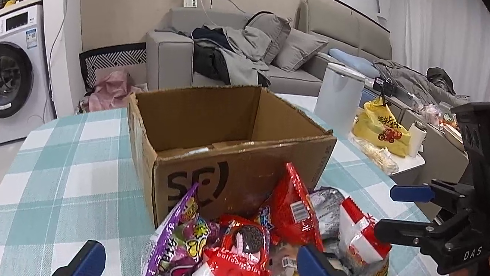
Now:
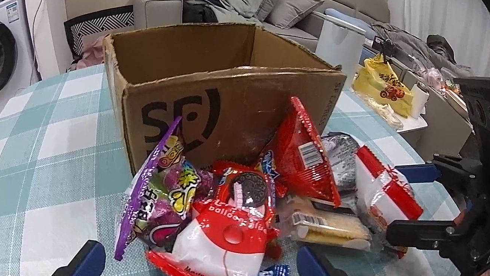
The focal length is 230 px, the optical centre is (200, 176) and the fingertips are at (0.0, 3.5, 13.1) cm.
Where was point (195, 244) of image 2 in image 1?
out of view
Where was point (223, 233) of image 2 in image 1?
[227, 274]
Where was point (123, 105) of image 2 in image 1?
[153, 173]
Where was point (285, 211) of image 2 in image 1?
[277, 256]
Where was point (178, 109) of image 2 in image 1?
[195, 177]
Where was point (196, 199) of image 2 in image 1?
[206, 246]
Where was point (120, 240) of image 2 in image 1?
out of view
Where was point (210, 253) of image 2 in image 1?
out of view
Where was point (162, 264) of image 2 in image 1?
out of view
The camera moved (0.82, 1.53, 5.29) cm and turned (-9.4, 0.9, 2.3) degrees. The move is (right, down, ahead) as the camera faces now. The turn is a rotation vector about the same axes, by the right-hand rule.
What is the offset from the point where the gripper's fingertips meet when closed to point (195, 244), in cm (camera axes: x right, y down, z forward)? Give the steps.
In image 1: out of view, so can't triangulate
Depth ≈ 14.3 cm
Right of the camera ≈ -0.3 cm
Down from the camera ≈ 4.4 cm
From the fingertips = (right, down, depth) − fingertips = (-0.3, 4.4, 14.3) − (0.0, 3.5, 13.1) = (-0.3, 0.9, 1.2) cm
Between the fingers? maybe
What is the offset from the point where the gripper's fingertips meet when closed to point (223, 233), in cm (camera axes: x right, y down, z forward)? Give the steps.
In image 1: (227, 274)
Lens distortion: small
Without the rotation = (227, 274) rotated by (9.4, -0.9, -2.3) degrees = (225, 231)
Parallax in x = 225 − 223 = 2 px, too small to triangulate
Depth ≈ 15.2 cm
Right of the camera ≈ 1.6 cm
Down from the camera ≈ 3.9 cm
From the fingertips = (right, down, depth) − fingertips = (1.6, 3.9, 15.2) − (0.0, 3.5, 13.1) = (1.6, 0.4, 2.1) cm
Between the fingers? no
